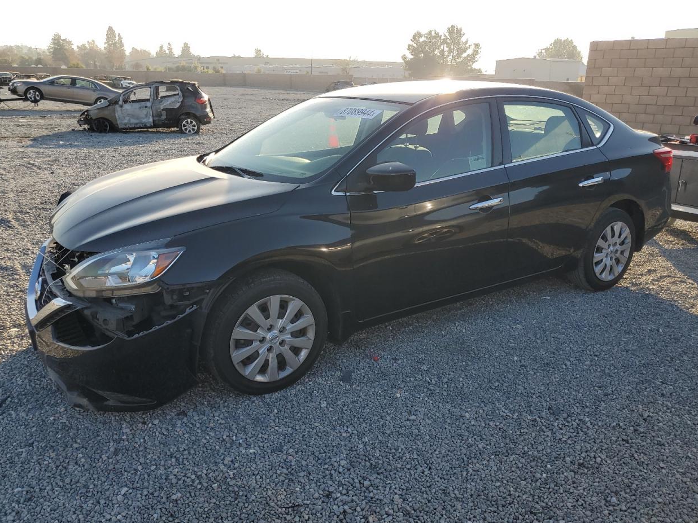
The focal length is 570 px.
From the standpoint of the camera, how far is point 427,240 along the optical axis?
12.5ft

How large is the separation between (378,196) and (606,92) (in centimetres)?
1061

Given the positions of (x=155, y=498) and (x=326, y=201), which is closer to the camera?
(x=155, y=498)

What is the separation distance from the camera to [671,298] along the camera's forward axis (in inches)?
197

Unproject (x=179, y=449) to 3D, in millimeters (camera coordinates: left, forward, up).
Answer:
(889, 3002, -985)

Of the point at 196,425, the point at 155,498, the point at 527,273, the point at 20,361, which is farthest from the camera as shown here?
the point at 527,273

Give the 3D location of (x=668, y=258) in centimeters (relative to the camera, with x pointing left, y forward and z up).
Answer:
(-341, 608, 3)

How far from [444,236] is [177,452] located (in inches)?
84.0

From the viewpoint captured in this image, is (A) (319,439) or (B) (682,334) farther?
(B) (682,334)

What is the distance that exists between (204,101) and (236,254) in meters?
15.0

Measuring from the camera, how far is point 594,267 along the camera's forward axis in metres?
4.96

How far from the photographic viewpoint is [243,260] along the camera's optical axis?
10.3ft

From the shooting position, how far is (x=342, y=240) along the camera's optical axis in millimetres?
3490

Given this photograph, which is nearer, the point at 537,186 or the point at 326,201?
the point at 326,201

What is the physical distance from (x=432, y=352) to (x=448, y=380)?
371mm

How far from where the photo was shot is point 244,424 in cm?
321

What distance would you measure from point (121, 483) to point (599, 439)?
2474mm

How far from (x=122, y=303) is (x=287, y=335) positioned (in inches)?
37.1

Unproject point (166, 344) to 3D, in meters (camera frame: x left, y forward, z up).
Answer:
(0.97, 3.02, -0.44)

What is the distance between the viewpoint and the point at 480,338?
4.25 meters

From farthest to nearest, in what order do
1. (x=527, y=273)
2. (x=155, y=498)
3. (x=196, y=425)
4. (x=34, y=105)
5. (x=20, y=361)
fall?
(x=34, y=105) → (x=527, y=273) → (x=20, y=361) → (x=196, y=425) → (x=155, y=498)

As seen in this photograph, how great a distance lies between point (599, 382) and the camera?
12.0 feet

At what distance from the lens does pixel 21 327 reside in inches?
168
